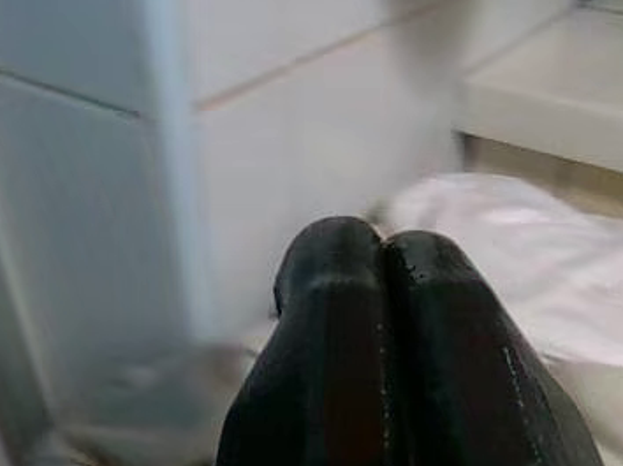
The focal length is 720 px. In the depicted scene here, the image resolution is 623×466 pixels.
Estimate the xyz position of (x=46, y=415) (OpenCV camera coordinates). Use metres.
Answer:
(-0.159, 0.109, 0.434)

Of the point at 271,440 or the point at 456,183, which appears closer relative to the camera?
the point at 271,440

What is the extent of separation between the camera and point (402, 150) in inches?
15.41

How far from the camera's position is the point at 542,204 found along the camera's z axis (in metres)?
0.338

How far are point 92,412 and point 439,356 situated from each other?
164 mm

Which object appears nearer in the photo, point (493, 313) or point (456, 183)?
point (493, 313)

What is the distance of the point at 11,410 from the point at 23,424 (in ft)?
0.038

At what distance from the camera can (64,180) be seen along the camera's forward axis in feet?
0.996

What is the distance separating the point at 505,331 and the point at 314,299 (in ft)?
0.065

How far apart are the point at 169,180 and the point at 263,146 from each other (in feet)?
0.146

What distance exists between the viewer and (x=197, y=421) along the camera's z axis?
0.214 m

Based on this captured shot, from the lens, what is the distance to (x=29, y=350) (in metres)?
0.404

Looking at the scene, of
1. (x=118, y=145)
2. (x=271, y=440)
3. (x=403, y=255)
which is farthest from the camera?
(x=118, y=145)

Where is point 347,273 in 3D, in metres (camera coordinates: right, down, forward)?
(0.004, 0.004, 0.079)

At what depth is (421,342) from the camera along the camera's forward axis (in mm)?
71

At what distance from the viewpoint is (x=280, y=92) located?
28.3 centimetres

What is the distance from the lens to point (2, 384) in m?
0.431

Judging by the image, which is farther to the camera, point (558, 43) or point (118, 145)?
point (558, 43)

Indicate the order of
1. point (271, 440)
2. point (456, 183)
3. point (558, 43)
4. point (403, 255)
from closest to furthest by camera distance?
point (271, 440)
point (403, 255)
point (456, 183)
point (558, 43)

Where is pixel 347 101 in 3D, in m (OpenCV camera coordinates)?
(0.016, -0.062, 0.329)

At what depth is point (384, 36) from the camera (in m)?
0.337

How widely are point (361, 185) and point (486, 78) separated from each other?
12.6 centimetres

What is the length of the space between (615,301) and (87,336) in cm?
24.7
